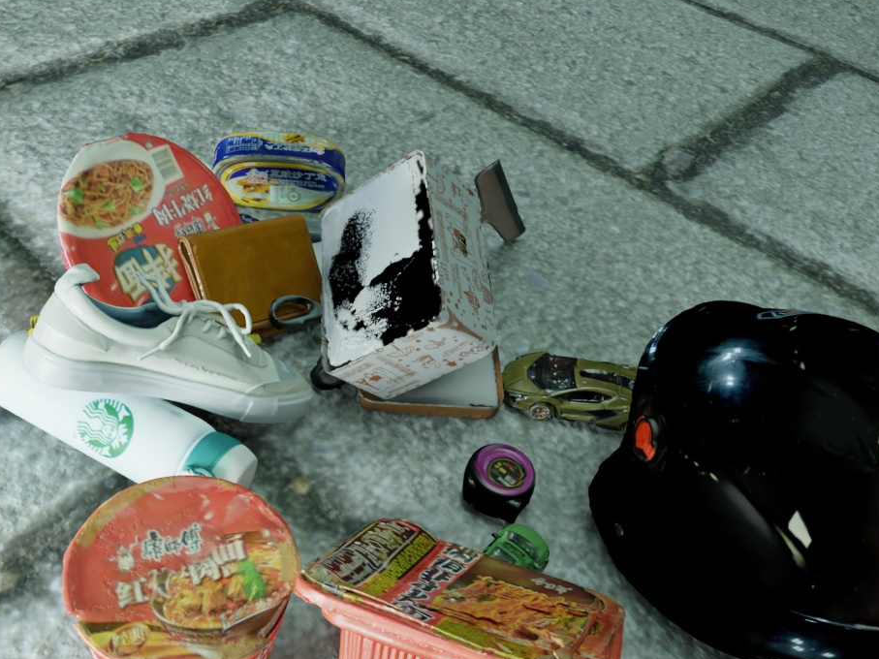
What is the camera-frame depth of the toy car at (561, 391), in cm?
80.7
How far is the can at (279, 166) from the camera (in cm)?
98.1
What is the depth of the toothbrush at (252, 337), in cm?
73.6
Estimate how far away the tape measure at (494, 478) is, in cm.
71.3
